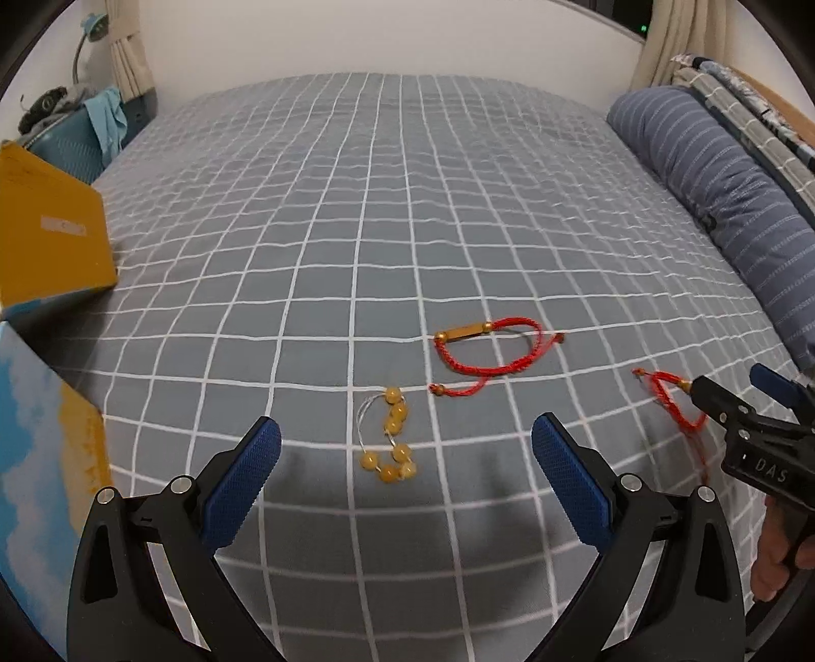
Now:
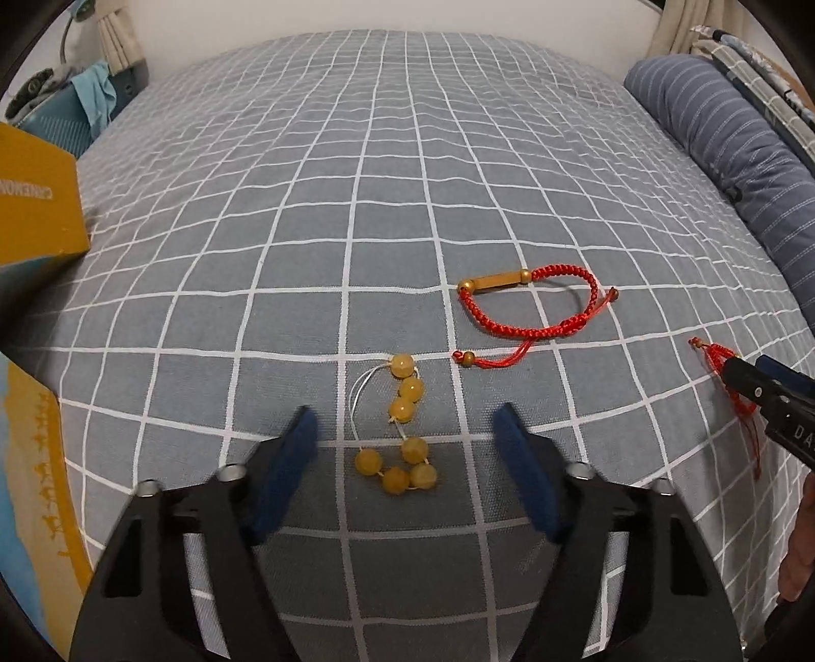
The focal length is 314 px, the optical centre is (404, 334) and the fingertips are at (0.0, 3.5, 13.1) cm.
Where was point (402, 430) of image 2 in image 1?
[393, 439]
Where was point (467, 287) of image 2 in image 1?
[441, 338]
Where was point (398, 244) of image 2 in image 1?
[390, 302]
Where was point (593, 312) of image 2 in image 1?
[540, 353]
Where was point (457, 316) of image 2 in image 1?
[433, 359]
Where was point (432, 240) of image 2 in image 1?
[417, 299]
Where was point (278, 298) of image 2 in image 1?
[301, 344]
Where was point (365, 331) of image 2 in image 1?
[366, 370]
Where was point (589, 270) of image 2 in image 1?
[542, 318]
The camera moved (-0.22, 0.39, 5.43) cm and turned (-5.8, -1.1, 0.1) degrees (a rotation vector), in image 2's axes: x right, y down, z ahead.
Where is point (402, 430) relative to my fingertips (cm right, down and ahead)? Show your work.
In image 1: (393, 439)
Lens distortion: small
With the camera's turn undone = (393, 439) rotated by (5.8, 1.1, -0.1) degrees = (399, 405)
Parallax in y = 405 − 430 = -25 px
Pixels from centre = 405 − 334 = 71 px
Depth = (focal length × move down − pixels from centre × move ahead) ÷ parallax = (314 × 0.39 − 71 × 5.43) ÷ (-25) = (122.46 − 385.53) ÷ (-25) = -263.07 ÷ (-25) = 10.5 cm
Right of the camera = (x − centre x) × depth ÷ focal length = (402 − 404) × 10.5 ÷ 314 = -0.1 cm
Down from the camera = (y − centre y) × depth ÷ focal length = (430 − 334) × 10.5 ÷ 314 = 3.2 cm
Offset = (right, down, depth) − fingertips = (-0.1, 3.2, 10.5) − (0.0, 3.5, 13.1) = (-0.1, -0.3, -2.6) cm
Would the fingertips close on that exact spot? yes
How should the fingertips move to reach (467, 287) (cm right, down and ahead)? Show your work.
In image 1: (441, 338)
Lens distortion: small
With the camera's turn undone = (441, 338) rotated by (5.8, 1.1, -0.1) degrees = (447, 306)
Parallax in x = 447 − 467 = -20 px
Pixels from centre = 447 − 404 = 43 px
Depth = (focal length × move right − pixels from centre × move ahead) ÷ parallax = (314 × (-0.22) − 43 × 5.43) ÷ (-20) = (-69.08 − 233.49) ÷ (-20) = -302.57 ÷ (-20) = 15.1 cm
Right of the camera = (x − centre x) × depth ÷ focal length = (467 − 404) × 15.1 ÷ 314 = 3.0 cm
Down from the camera = (y − centre y) × depth ÷ focal length = (287 − 334) × 15.1 ÷ 314 = -2.3 cm
Offset = (right, down, depth) − fingertips = (3.0, -2.3, 15.1) − (0.0, 3.5, 13.1) = (3.0, -5.8, 2.0) cm
Would the fingertips close on that exact spot? no
